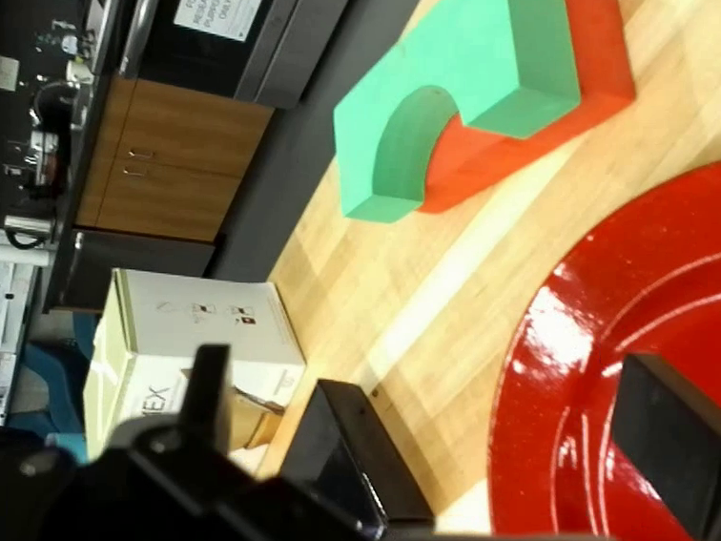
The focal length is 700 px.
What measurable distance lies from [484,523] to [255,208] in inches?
123.83

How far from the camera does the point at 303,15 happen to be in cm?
275.9

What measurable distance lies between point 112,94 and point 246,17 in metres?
0.66

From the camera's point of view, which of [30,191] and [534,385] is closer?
[534,385]

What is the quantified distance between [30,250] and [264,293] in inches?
133.27

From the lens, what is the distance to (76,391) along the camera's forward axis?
4.36m

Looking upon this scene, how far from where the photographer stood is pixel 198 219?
3.58m

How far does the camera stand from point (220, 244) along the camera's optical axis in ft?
12.70

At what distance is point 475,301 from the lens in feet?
1.38

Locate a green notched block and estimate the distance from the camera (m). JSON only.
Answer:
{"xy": [477, 57], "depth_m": 0.325}

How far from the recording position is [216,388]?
0.425 feet

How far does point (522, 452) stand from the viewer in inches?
13.62

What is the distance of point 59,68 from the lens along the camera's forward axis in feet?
10.02

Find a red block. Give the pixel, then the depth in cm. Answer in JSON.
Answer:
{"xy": [463, 166], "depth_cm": 39.1}

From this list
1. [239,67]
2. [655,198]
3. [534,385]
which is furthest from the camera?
[239,67]

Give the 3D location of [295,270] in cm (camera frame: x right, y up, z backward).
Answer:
(-6.1, 0.0, -63.9)

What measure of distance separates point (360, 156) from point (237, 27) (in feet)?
8.20

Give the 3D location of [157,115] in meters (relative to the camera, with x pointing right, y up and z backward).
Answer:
(-0.883, 0.673, -2.998)

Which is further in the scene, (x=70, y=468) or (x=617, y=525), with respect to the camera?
(x=617, y=525)
